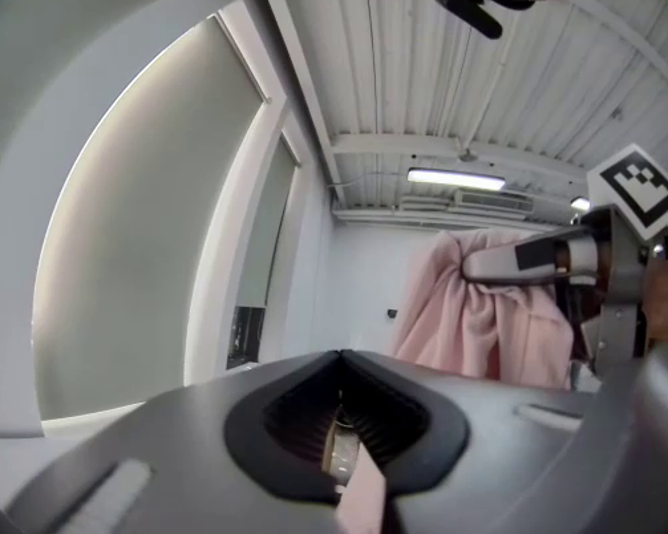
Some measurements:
range to the spot at (266, 280):
172 cm
depth order the spot at (437, 187) vs the spot at (243, 233) - farther:
The spot at (437, 187)
distance from camera to the spot at (263, 201):
152 cm
distance the spot at (377, 130) to the spot at (266, 280):
185 cm
